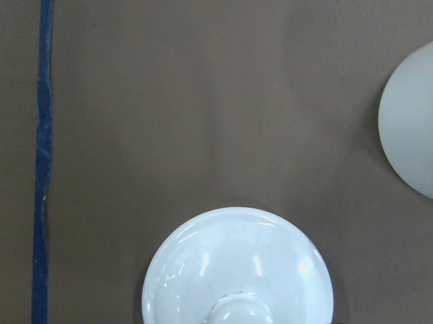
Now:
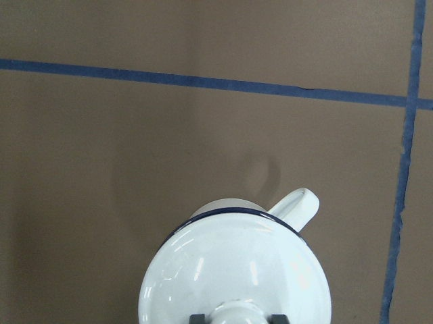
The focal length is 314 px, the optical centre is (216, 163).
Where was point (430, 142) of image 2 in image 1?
out of view
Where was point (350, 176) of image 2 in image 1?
out of view
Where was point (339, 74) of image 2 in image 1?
out of view
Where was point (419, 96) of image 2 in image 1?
out of view
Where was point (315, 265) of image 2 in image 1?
moved
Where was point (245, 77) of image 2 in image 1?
out of view
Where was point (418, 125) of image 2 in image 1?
out of view
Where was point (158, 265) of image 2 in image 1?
moved
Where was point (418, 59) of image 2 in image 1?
out of view
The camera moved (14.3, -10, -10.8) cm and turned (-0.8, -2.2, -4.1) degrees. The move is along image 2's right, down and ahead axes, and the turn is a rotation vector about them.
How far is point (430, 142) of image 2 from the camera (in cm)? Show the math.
Match in image 1: out of view, so can't triangulate
Depth by eye ~ 28.6 cm
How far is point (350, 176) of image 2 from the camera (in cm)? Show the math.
Match in image 1: out of view, so can't triangulate
Depth by eye ~ 28.9 cm
